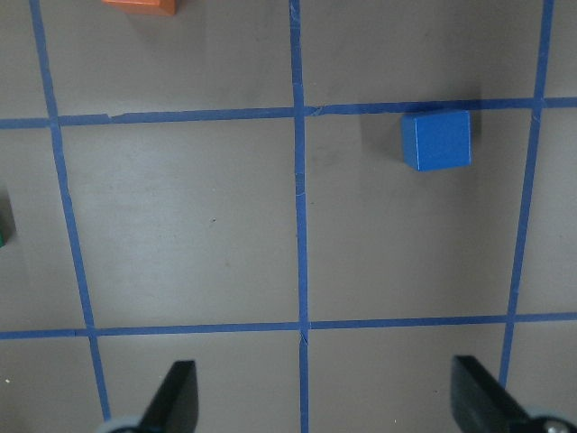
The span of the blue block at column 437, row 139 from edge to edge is 65 millimeters.
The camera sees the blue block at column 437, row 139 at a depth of 374 millimeters.
